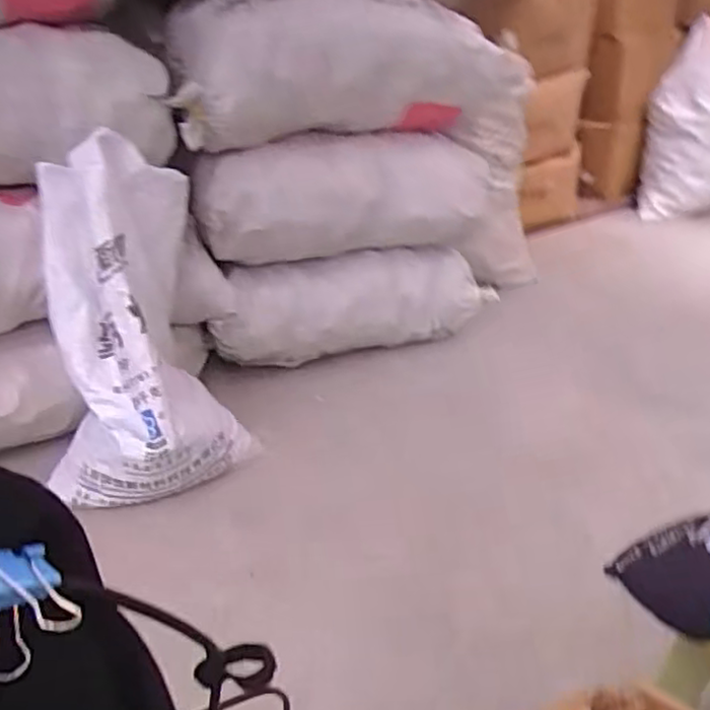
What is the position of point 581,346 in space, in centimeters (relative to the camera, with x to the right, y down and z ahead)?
(77.1, -2.9, 241.1)

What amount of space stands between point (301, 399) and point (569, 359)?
893 mm

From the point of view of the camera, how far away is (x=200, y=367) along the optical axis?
81.37 inches

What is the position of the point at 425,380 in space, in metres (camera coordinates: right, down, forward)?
(0.231, 0.085, 2.325)

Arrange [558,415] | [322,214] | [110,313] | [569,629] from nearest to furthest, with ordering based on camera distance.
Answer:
[569,629]
[110,313]
[322,214]
[558,415]

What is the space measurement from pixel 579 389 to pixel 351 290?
79.2 centimetres

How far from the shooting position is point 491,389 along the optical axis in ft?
7.55

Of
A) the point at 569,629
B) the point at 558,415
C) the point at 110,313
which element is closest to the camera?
the point at 569,629

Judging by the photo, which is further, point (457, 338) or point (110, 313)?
point (457, 338)

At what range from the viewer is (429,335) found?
2.38 metres

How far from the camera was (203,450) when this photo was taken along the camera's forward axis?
5.395 feet

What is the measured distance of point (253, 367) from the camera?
2.23 metres

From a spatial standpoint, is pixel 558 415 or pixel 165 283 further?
pixel 558 415

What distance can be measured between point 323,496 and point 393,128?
1178mm

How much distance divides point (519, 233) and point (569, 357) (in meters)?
0.52

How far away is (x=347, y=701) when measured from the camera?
1212 millimetres

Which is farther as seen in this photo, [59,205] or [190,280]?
[190,280]

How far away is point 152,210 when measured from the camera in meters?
1.58

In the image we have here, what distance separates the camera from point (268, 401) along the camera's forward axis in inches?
85.29

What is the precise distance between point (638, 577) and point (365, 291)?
1507 mm

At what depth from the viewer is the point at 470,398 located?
90.28 inches

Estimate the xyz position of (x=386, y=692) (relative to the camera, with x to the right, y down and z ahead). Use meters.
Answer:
(0.054, 0.572, 1.201)

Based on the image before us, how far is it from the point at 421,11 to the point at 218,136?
2.513ft
